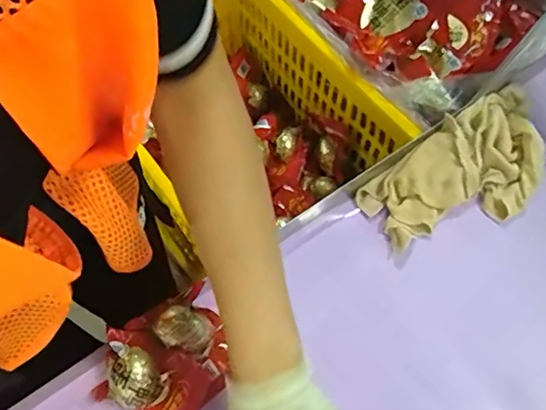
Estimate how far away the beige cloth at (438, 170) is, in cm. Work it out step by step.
Edges: (355, 204), (526, 100)
True size ~ 21.8 cm
Size in pixels = sqrt((526 - 355)**2 + (204 - 100)**2) = 200 px
Focal length ~ 540 px
Distance = focal length * true size / size in pixels = 540 * 21.8 / 200 = 58.9 cm
